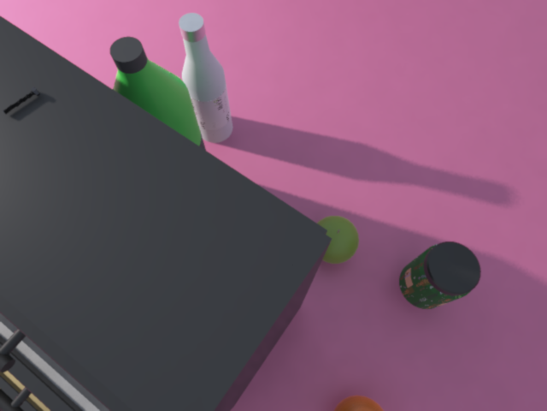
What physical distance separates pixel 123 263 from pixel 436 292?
1.269 ft

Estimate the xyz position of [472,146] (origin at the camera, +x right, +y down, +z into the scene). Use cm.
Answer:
(33.9, -10.0, 69.5)

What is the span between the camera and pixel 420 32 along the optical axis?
2.594 feet

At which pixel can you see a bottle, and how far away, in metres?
[205,81], 0.557 metres

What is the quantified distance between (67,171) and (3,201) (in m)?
0.047

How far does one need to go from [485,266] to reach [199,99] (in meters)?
0.493

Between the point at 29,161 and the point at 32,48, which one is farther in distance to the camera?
the point at 32,48

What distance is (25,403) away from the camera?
47.3 centimetres

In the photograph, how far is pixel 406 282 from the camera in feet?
1.866

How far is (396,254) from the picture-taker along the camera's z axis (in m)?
0.623

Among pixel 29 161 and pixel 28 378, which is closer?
pixel 29 161

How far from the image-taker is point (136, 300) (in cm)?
26.7

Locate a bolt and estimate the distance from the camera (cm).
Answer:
(21,100), 32.0 cm

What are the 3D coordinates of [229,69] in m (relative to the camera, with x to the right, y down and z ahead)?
(-0.082, -0.251, 0.754)

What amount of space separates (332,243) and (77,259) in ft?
1.182

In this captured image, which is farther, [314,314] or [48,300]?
[314,314]

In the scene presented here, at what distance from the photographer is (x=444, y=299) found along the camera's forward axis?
0.510 meters

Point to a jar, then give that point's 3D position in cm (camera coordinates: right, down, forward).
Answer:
(440, 275), at (20.3, 8.5, 49.5)

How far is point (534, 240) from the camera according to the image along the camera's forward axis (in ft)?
2.076

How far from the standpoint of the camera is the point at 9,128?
0.316m
